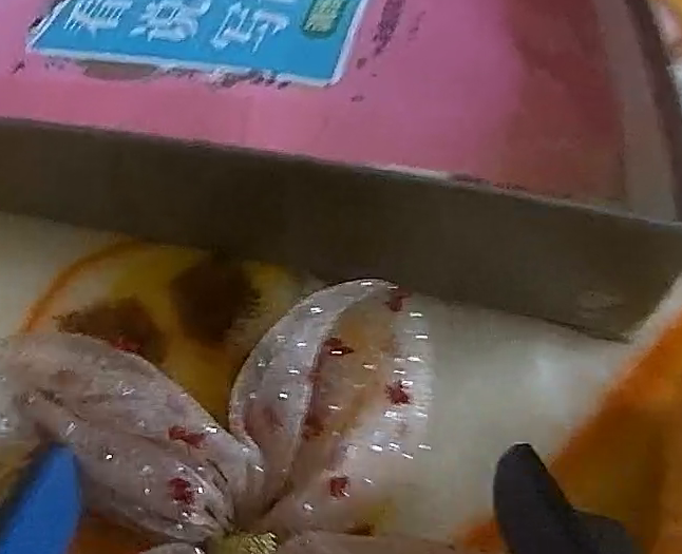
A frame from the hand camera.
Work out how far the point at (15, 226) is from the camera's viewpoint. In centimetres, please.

16.6

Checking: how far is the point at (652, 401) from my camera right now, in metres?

0.143

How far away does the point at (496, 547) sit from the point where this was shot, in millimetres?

125

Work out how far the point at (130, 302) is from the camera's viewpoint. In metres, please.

0.153

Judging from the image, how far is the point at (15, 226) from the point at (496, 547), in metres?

0.149

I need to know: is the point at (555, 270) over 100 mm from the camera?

Yes.

